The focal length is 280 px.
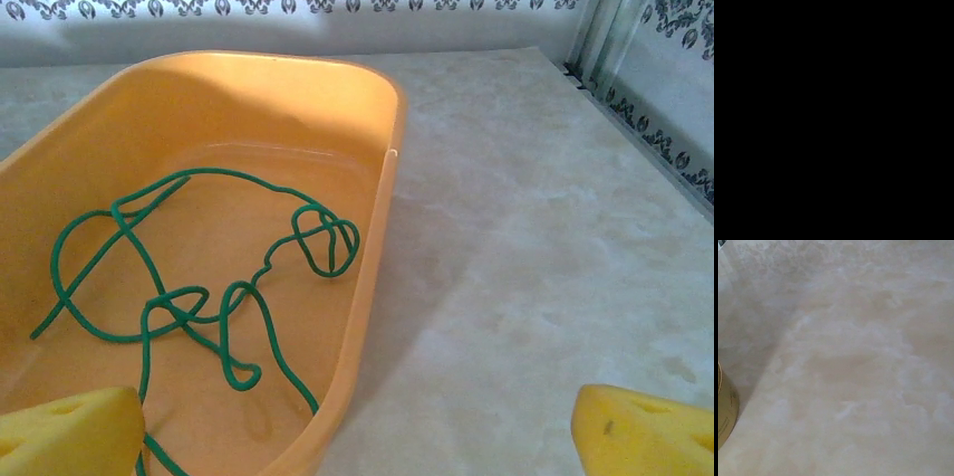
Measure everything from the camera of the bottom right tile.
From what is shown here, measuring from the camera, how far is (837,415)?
18.7 centimetres

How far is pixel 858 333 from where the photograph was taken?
238 mm

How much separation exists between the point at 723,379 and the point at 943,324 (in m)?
0.171

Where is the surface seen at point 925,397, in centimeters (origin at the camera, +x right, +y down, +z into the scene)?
(5.9, 2.6, 18.5)

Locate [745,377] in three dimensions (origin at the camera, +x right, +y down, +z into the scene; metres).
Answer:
(-0.074, 0.016, 0.227)

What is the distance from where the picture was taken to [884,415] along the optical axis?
182 millimetres

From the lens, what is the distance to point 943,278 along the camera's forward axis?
26.6 cm

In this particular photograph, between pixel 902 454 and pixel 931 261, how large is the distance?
0.669ft

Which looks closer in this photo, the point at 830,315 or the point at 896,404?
the point at 896,404

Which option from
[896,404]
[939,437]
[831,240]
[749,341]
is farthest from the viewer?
[831,240]

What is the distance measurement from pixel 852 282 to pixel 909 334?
0.095 m

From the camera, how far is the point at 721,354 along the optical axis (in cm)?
25.1

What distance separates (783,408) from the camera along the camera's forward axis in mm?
199

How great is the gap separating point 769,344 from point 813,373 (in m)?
0.057

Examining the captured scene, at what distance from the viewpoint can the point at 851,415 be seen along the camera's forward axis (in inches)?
7.32

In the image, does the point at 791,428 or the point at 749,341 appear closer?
the point at 791,428

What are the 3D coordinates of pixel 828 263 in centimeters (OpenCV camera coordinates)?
(-0.9, -10.5, 32.3)

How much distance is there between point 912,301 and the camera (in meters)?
0.252

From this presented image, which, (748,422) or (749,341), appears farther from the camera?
(749,341)

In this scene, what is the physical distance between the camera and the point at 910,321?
0.236m

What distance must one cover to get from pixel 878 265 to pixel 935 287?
0.069 m

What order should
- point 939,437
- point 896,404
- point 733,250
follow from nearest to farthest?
point 939,437
point 896,404
point 733,250

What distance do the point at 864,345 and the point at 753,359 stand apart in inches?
3.71
